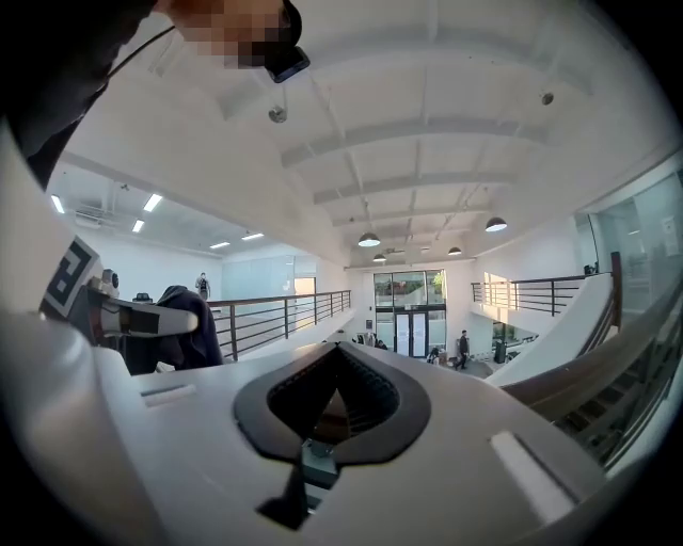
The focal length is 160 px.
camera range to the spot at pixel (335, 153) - 2.24 metres
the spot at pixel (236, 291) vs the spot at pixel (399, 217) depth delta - 0.79 metres
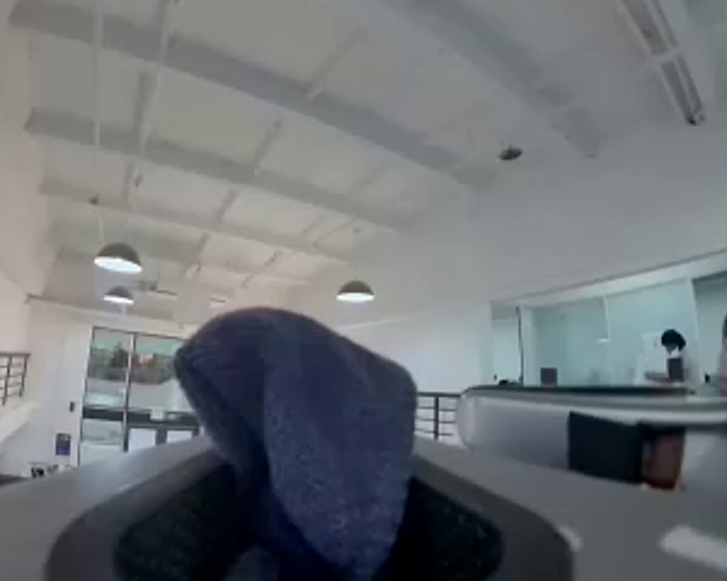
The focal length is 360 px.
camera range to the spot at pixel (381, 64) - 2.46 metres
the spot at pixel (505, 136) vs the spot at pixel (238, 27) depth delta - 1.27 metres
